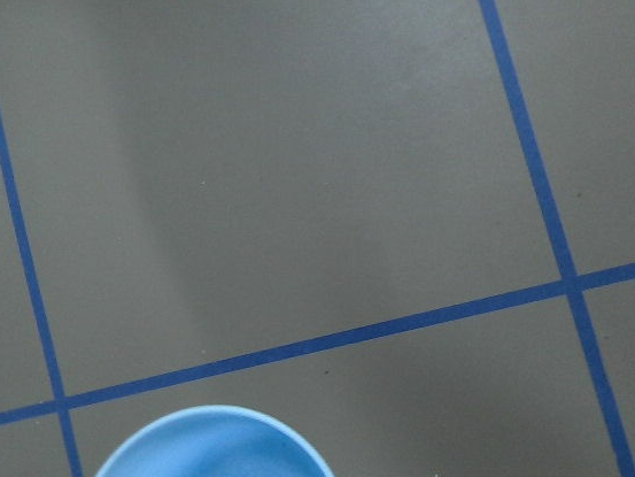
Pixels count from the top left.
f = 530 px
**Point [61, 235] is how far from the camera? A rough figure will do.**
From where the picture was taken, point [61, 235] is about 422 mm away.

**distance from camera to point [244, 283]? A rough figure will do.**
Point [244, 283] lies at roughly 394 mm from the camera.

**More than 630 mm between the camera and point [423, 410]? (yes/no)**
no

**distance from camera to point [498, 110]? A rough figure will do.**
The range from the camera to point [498, 110] is 369 mm.

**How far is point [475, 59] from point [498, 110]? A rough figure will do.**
Point [498, 110] lies at a distance from point [475, 59] of about 40 mm.

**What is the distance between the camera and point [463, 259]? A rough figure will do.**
The camera is separated from point [463, 259] by 368 mm.

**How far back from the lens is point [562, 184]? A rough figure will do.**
The picture puts point [562, 184] at a depth of 359 mm.

